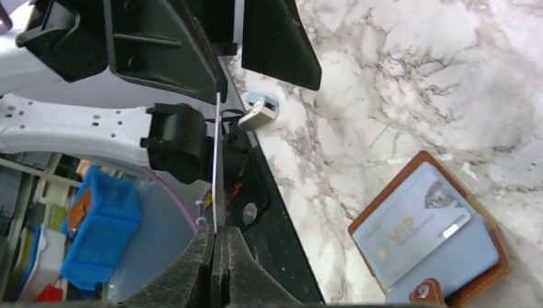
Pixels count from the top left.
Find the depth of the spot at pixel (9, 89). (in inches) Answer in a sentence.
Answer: The depth at the spot at pixel (9, 89) is 15 inches.
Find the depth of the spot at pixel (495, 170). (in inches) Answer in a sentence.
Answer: The depth at the spot at pixel (495, 170) is 12 inches.
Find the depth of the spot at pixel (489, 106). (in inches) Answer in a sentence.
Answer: The depth at the spot at pixel (489, 106) is 13 inches.
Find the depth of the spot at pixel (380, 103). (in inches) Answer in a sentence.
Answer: The depth at the spot at pixel (380, 103) is 16 inches.
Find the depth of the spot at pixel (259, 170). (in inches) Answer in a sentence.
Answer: The depth at the spot at pixel (259, 170) is 22 inches.
